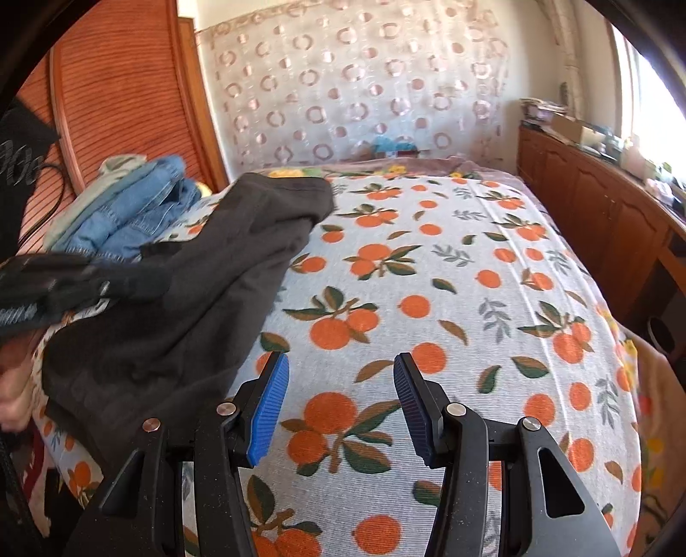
Report the depth value at pixel (337, 236).
A: 24.2cm B: 80.9cm C: 147.7cm D: 44.3cm
Answer: A
Quick one: the pants seen at (170, 300) or pixel (184, 228), which is farther out from the camera?
A: the pants seen at (170, 300) B: pixel (184, 228)
Answer: B
Could you check if pixel (406, 209) is closer to the camera than 48cm?
A: Yes B: No
Answer: A
What is the true 3D distance from the pants seen at (170, 300) to the bed seen at (449, 279)?
A: 9.6cm B: 19.2cm C: 13.5cm D: 27.2cm
Answer: B
